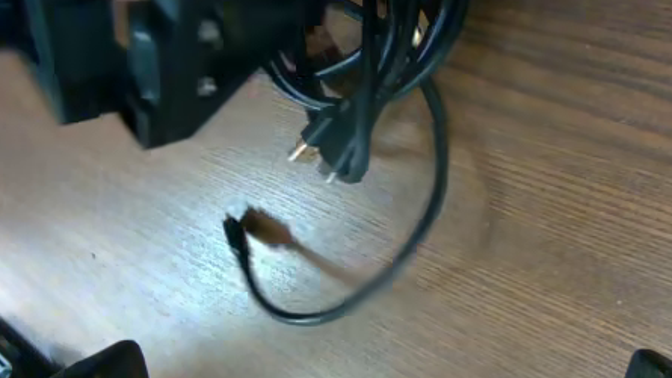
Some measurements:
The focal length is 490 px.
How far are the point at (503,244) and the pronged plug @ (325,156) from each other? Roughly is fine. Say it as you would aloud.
three inches
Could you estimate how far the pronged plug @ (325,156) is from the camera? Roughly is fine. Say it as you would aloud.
eight inches
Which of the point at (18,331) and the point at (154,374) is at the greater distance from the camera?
the point at (18,331)
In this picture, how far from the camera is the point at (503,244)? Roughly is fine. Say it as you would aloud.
eight inches
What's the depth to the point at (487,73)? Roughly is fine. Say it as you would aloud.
seven inches
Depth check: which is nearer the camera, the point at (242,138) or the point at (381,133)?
the point at (381,133)
